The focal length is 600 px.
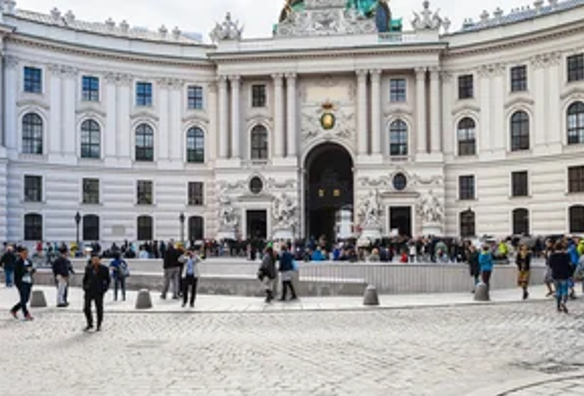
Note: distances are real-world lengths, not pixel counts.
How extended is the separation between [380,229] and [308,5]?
19398 mm

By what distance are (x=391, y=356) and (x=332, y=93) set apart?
40425mm

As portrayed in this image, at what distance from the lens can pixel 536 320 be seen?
13755 mm

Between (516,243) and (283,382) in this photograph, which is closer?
(283,382)

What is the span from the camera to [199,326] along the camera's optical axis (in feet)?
46.3

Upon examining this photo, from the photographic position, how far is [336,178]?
165 ft

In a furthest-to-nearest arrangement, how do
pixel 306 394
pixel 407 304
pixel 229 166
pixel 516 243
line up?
1. pixel 229 166
2. pixel 516 243
3. pixel 407 304
4. pixel 306 394

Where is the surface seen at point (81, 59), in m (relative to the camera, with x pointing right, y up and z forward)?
(-15.90, 10.43, 46.98)

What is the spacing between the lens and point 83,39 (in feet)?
155

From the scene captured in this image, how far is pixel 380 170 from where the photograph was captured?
45.6m

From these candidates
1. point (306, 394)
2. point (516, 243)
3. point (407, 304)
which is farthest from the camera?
point (516, 243)

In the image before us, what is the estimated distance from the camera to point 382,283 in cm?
2203

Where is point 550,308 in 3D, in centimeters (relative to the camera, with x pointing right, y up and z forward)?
(728, -310, 1633)

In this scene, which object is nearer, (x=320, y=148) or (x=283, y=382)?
(x=283, y=382)

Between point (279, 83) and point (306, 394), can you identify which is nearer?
point (306, 394)

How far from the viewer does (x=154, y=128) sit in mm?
48801

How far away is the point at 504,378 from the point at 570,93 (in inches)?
1539

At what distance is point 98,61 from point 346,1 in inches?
801

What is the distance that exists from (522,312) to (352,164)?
33.8 meters

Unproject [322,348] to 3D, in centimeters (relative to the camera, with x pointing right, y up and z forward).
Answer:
(55, -270, 1053)

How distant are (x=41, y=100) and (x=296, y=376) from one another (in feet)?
140

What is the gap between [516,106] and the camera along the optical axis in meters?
43.8

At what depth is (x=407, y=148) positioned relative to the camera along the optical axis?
46.7 m
